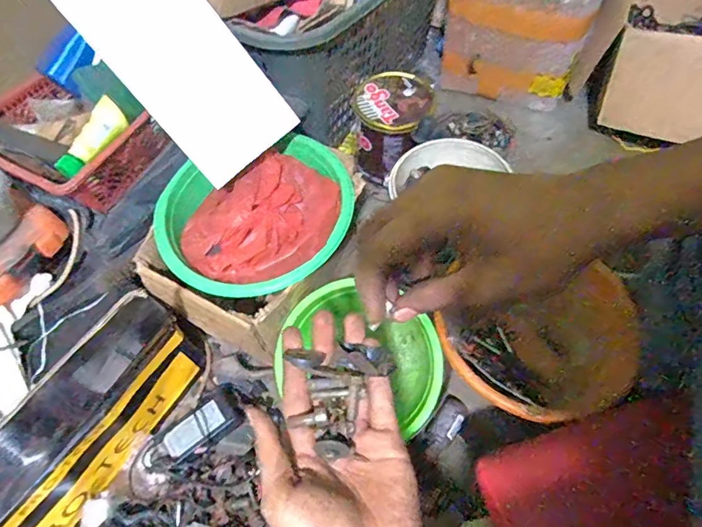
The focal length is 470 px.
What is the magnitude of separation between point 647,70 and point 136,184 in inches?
32.12

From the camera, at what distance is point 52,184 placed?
0.588m

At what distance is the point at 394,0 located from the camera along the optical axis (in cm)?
91.8

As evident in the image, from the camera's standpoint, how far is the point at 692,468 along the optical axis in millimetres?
383

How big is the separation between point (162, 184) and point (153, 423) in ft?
1.151

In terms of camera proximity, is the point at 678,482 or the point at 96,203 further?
the point at 96,203

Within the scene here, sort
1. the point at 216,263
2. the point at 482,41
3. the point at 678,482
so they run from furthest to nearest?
the point at 482,41 > the point at 216,263 > the point at 678,482

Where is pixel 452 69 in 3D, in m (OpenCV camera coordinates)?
(0.213, -0.406, 0.989)

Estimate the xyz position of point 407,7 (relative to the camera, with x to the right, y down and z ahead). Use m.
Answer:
(0.110, -0.500, 0.923)

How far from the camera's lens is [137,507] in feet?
2.073

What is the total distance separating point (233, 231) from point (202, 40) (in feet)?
0.826

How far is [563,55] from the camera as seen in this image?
87.8 centimetres

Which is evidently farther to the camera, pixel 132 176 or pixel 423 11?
pixel 423 11

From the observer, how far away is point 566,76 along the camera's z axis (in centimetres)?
90.8

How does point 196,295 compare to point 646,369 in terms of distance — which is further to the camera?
point 196,295

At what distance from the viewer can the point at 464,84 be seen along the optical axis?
100.2cm

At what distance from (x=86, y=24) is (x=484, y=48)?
696mm

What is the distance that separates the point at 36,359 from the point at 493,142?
738 millimetres

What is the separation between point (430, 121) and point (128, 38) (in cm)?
45.9

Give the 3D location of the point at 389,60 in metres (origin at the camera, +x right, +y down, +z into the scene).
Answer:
(0.083, -0.435, 1.015)

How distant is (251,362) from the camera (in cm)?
73.4

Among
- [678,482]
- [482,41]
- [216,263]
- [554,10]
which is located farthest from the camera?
[482,41]

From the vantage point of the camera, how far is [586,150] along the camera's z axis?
0.993 meters
